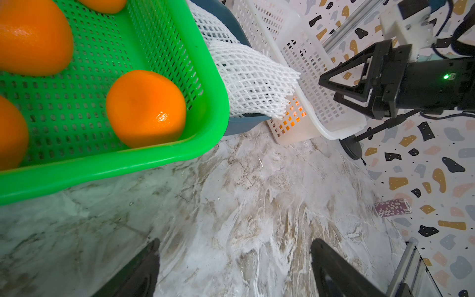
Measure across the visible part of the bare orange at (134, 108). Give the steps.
Real span ~ 7.0 cm
Edge pixels: (107, 113), (184, 101)
Apparent span = sqrt((184 - 107)**2 + (113 - 101)**2) = 78 px
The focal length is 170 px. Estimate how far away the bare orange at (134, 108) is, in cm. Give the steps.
Depth = focal length * real span / apparent span = 170 * 7.0 / 78 = 15.3 cm
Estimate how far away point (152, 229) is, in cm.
17.1
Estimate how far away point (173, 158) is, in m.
0.113
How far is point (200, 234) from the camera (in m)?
0.195
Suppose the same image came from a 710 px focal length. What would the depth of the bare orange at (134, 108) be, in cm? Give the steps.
Depth = focal length * real span / apparent span = 710 * 7.0 / 78 = 63.7 cm
